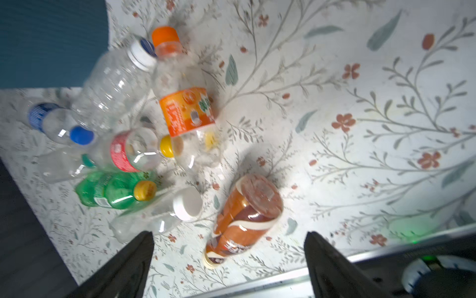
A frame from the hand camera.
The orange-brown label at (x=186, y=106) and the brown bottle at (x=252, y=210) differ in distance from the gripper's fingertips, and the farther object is the orange-brown label.
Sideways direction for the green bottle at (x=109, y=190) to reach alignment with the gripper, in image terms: right.
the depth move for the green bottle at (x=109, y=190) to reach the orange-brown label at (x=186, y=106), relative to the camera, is closer
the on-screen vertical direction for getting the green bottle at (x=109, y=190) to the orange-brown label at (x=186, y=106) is up
